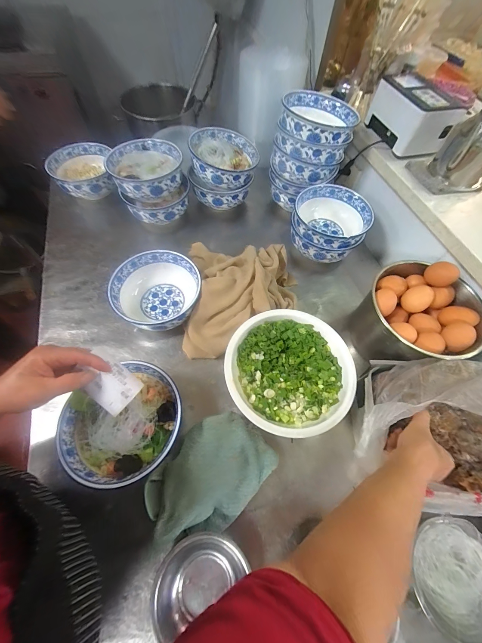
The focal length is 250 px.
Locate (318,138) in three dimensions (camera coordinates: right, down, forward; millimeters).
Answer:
(159, -373, 510)

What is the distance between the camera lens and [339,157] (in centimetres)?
55.8

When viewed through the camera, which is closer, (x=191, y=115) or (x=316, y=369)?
(x=316, y=369)

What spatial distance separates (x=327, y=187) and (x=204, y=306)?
0.409 metres

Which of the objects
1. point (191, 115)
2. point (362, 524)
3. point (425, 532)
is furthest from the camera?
point (191, 115)

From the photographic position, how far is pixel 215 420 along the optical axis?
395 mm

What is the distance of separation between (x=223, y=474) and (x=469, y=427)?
0.368 m

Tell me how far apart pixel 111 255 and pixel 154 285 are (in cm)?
16.6

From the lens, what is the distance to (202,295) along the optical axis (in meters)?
0.479

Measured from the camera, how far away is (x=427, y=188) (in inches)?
19.51

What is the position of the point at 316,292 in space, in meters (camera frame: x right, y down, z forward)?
(0.176, -0.068, 0.586)

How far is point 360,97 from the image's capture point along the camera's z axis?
58.4 cm

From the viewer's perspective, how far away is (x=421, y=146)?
524 mm

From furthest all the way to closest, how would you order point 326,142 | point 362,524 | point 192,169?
point 192,169
point 326,142
point 362,524

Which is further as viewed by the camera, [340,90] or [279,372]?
[340,90]

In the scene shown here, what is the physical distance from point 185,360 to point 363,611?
1.297 feet

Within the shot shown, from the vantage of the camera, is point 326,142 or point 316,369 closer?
point 316,369

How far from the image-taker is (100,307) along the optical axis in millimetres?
539

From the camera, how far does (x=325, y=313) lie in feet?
1.811

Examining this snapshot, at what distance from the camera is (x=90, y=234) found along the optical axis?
0.643 m

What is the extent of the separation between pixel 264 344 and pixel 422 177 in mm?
465

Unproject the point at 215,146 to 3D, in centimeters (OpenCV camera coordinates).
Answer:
(-6.0, -41.7, 59.7)

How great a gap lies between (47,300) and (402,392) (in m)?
0.704
